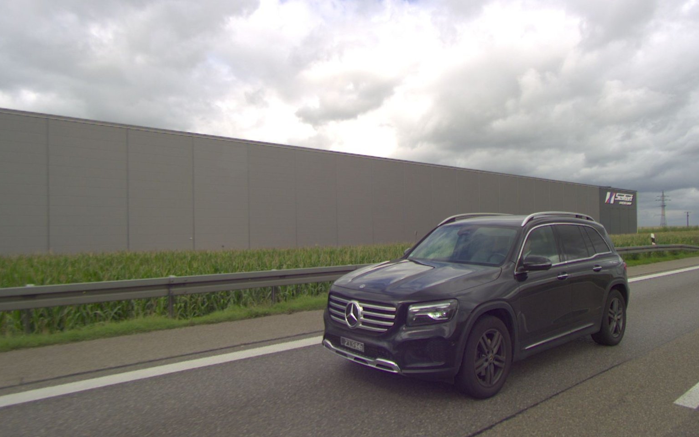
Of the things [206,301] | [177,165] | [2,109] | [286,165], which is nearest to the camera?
[206,301]

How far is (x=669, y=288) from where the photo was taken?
1088cm

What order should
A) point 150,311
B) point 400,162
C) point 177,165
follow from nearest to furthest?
point 150,311
point 177,165
point 400,162

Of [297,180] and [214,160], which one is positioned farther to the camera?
[297,180]

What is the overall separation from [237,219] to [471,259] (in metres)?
55.9

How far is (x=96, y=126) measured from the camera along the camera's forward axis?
5006cm

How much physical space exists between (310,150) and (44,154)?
107 ft

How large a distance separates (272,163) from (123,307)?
50653mm

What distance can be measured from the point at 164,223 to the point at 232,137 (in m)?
13.9

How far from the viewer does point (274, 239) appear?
207 ft

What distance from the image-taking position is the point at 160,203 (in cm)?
5392

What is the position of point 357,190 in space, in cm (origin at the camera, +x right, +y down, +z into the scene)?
(126, -436, 7238)

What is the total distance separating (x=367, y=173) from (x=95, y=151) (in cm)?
3888

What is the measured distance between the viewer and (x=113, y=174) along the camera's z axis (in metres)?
51.0

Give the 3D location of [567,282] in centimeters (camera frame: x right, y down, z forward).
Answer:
(246, 69, 503)

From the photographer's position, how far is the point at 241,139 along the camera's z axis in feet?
198

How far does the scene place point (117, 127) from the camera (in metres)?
51.4

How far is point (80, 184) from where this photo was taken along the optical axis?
49.0 m

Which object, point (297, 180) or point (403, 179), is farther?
point (403, 179)

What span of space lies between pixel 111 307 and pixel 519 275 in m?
12.4

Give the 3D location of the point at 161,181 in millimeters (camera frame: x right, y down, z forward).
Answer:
(-22147, -4136, 54058)

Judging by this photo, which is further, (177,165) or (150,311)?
(177,165)

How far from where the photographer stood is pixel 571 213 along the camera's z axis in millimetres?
5818
